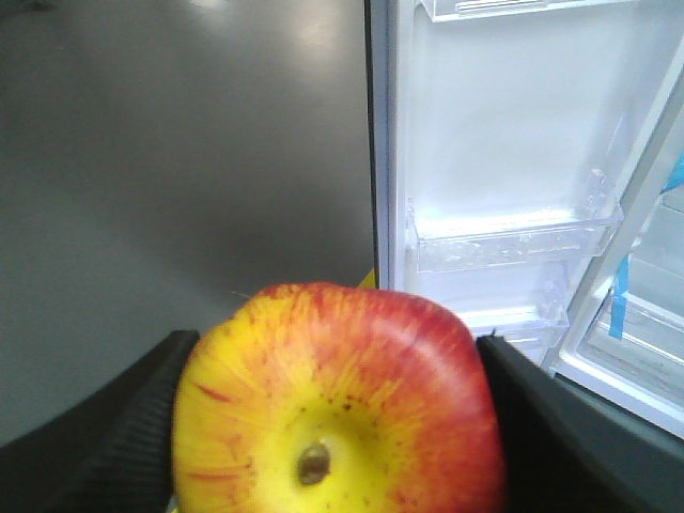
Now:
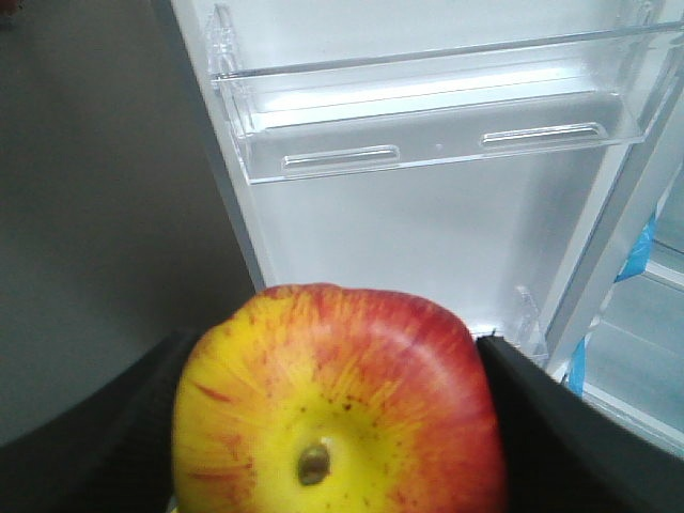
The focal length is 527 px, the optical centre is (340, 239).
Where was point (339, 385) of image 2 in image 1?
moved
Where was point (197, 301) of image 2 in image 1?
[249, 250]
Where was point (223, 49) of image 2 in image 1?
out of view
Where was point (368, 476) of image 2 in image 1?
moved
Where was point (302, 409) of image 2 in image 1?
moved
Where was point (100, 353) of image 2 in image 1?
[163, 294]
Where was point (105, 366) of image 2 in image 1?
[168, 305]
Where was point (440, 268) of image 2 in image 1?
[532, 147]
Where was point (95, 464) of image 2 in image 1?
on the gripper
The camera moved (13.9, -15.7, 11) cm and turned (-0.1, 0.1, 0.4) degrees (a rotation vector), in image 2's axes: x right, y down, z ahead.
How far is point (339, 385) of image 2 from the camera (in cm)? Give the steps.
Same point in image 1: it moved, so can't triangulate
Estimated depth: about 9.3 cm
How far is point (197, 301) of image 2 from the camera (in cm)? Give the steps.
Same point in image 1: (249, 250)
Lens distortion: small
Without the rotation = (249, 250) rotated by (0.1, -0.1, -0.4) degrees = (248, 250)
Parallax in x = 248 - 197 = 51 px
Pixels from centre = 248 - 340 = -92 px
Depth = (focal length * move right - pixels from centre * move ahead) / parallax = (527 * 13.9 - (-92) * 11) / 51 = (7325.3 - (-1012)) / 51 = 8337.3 / 51 = 163.5 cm
